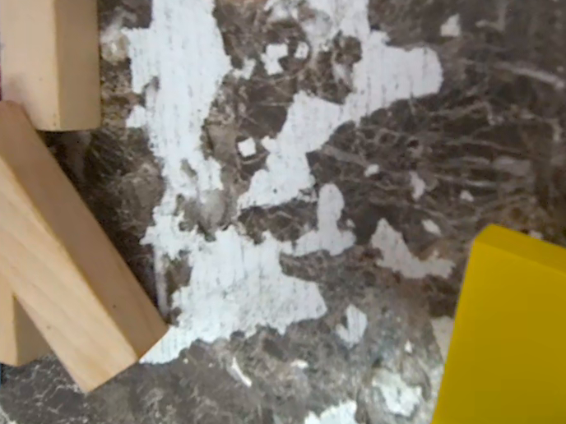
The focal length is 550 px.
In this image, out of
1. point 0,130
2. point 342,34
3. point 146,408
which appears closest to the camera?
point 342,34

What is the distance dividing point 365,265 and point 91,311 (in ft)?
0.249

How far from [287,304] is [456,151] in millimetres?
58

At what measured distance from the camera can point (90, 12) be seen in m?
0.162

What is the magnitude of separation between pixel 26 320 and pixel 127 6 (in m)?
0.096

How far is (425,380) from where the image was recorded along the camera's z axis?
5.03 inches

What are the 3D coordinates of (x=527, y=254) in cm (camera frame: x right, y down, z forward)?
(4.5, 0.7, 9.7)

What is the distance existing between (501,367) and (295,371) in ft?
0.195

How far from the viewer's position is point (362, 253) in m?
0.131

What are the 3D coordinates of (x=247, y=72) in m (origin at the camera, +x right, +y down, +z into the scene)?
(-0.008, -0.033, 0.141)

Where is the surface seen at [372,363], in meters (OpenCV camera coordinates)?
(0.022, 0.033, 0.135)

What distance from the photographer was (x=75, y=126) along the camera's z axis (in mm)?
164

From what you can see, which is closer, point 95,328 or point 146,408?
point 95,328

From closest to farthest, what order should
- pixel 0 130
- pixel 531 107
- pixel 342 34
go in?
1. pixel 531 107
2. pixel 342 34
3. pixel 0 130

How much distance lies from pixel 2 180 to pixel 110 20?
50 millimetres

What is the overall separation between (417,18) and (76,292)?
0.110m

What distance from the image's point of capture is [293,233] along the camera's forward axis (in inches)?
5.55

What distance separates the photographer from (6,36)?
16.6 cm

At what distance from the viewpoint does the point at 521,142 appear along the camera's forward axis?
106 mm

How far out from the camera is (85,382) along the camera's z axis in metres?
0.169

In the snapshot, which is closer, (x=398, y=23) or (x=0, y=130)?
(x=398, y=23)

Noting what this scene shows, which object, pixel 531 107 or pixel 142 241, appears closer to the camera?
pixel 531 107

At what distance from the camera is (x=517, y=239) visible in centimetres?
10.2
